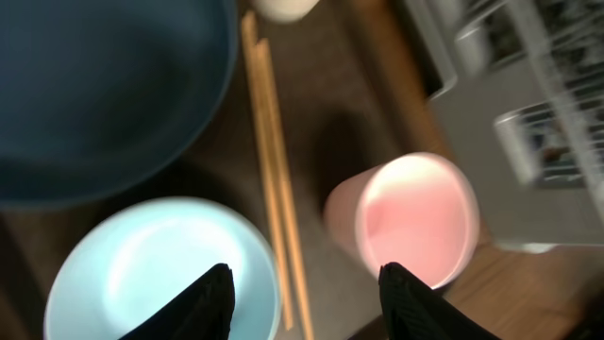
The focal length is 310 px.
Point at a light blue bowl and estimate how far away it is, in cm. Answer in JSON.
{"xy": [154, 246], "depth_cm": 20.6}
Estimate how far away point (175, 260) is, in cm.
20.9
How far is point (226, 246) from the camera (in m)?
0.22
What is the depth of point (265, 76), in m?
0.23
